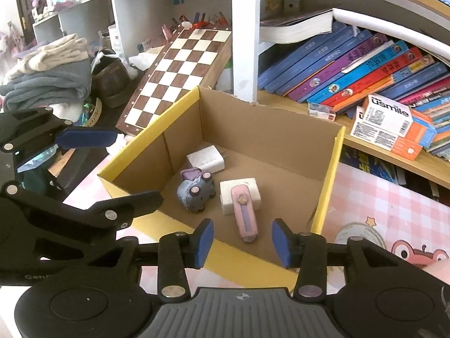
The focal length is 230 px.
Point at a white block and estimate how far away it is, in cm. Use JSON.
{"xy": [227, 199], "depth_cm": 31.2}
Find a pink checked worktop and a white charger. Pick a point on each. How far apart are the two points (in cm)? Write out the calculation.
Pink checked worktop: at (389, 204), depth ≈ 34.3 cm
White charger: at (207, 157), depth ≈ 37.0 cm
Offset in the image plane ≈ 32.3 cm
Depth offset = 37.0 - 34.3 = 2.7 cm
Total distance = sqrt(offset in the image plane^2 + depth offset^2) = sqrt(32.3^2 + 2.7^2) = 32.4 cm
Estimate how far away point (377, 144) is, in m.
0.377
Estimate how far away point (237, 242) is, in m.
0.307
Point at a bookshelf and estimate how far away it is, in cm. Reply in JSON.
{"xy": [342, 135], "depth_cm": 27.4}
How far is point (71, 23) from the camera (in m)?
0.595
